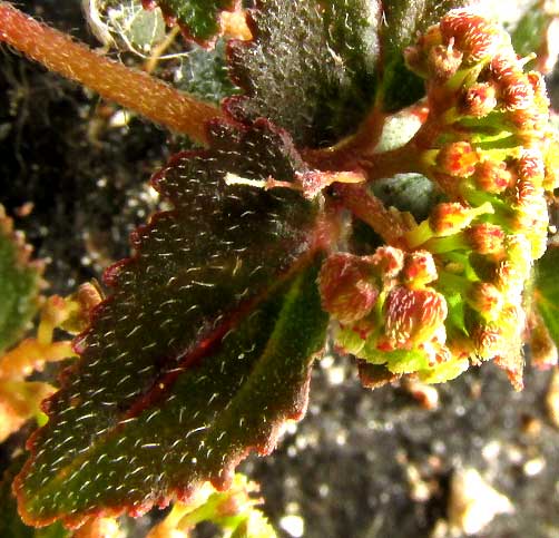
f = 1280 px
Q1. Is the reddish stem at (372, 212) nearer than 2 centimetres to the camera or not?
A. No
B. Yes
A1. A

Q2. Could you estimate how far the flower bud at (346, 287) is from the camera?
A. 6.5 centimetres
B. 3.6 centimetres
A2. B

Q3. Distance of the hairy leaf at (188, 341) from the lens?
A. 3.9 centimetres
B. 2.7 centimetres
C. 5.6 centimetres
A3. A

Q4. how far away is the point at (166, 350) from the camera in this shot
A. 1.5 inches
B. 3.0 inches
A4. A

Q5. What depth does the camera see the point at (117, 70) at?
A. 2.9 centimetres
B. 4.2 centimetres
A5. B

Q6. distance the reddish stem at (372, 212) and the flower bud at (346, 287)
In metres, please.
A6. 0.005 metres.

